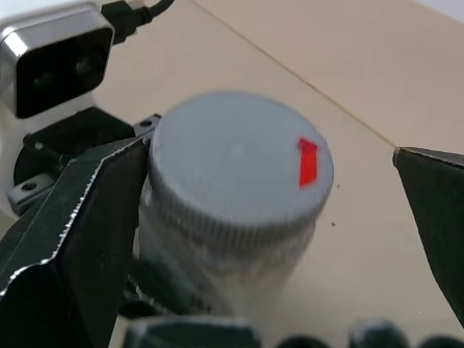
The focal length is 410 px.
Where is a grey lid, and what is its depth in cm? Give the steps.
Pixel: (238, 162)
Opposite edges: (151, 162), (332, 176)
Size in pixels = √((332 - 151)² + (176 - 162)²) = 182 px
Physical size ≈ 4.4 cm
Depth = focal length × physical size / size in pixels = 410 × 4.4 / 182 = 9.9 cm
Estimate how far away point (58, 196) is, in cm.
6.7
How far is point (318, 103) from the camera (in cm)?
40.2
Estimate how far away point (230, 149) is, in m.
0.098
